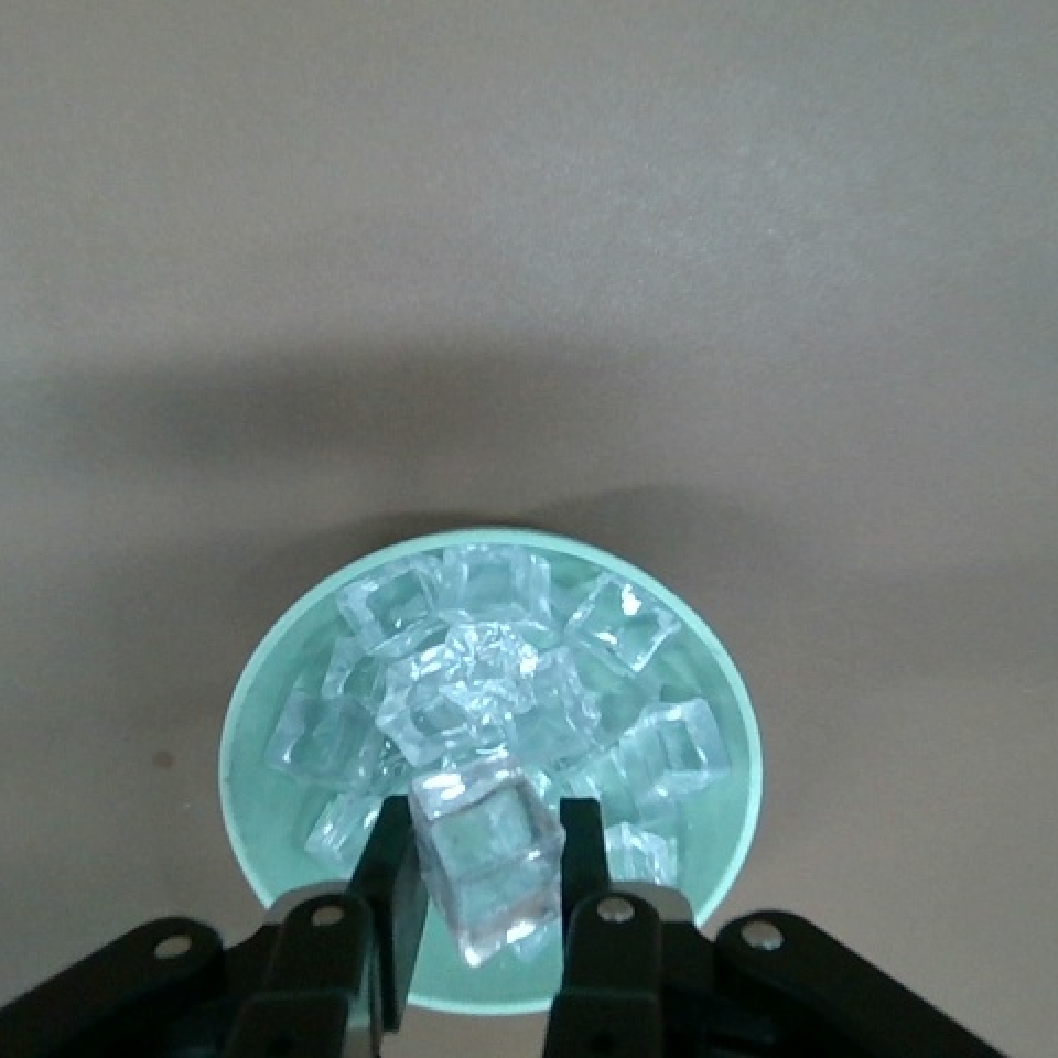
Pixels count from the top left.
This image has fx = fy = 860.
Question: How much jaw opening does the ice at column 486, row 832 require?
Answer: 2.5 cm

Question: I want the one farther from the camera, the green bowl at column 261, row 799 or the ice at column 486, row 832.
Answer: the green bowl

